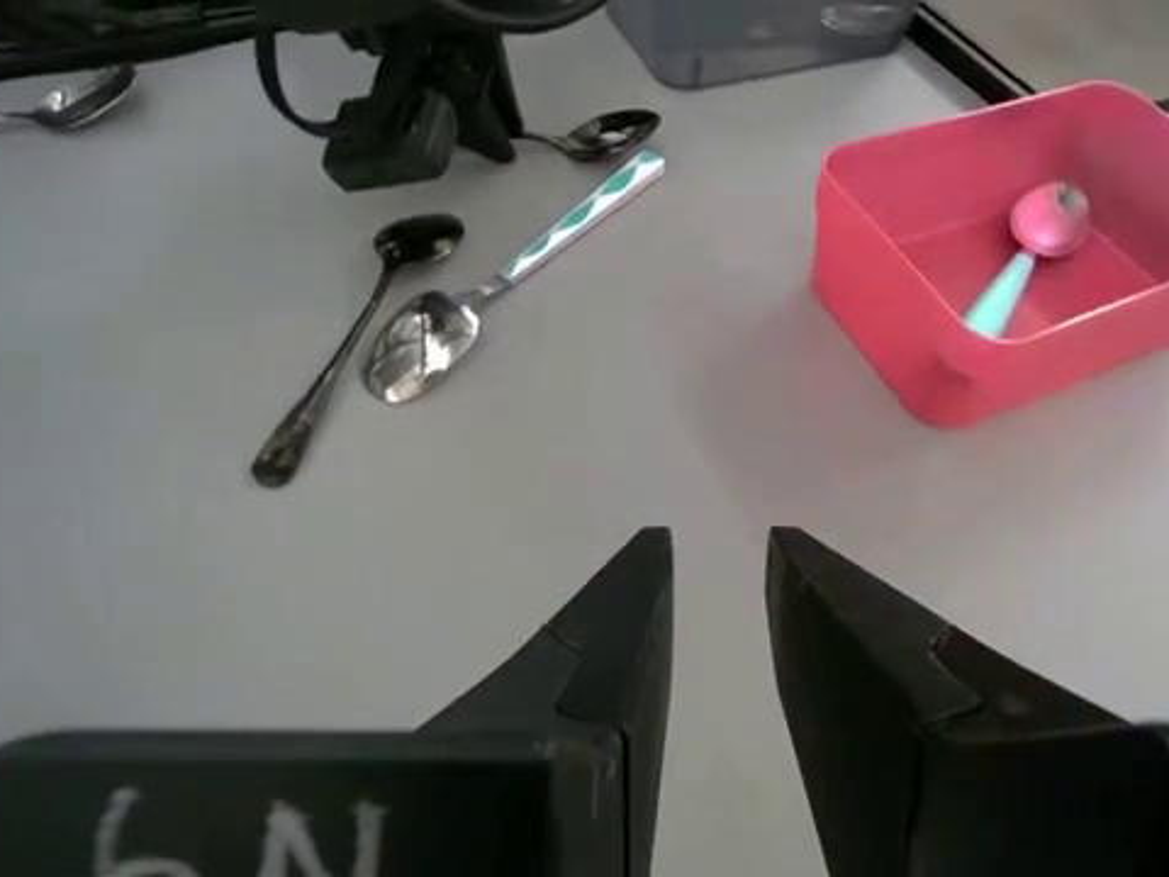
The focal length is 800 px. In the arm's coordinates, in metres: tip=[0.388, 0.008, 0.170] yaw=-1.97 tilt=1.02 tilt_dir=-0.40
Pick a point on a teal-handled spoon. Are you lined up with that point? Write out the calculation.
Teal-handled spoon: at (1028, 261)
Going straight down, the gripper lands at: (693, 831)
Gap right in the image ≈ 0.165 m
Gap up in the image ≈ 0.241 m
Image right, in the arm's axes = (cos(yaw), sin(yaw)) = (cos(-1.97), sin(-1.97)) = (-0.389, -0.921)
Image up, in the arm's axes = (-sin(yaw), cos(yaw)) = (0.921, -0.389)
Move = gap right × image right + gap up × image up = 0.165 × (-0.389, -0.921) + 0.241 × (0.921, -0.389) = (0.158, -0.246) m
New position = tip + move = (0.388, 0.008) + (0.158, -0.246) = (0.546, -0.238) m
Length of the move = √(0.158² + (-0.246)²) = 0.292 m
Lined up (within 0.02 m)? 0.292 ≥ 0.02, so no
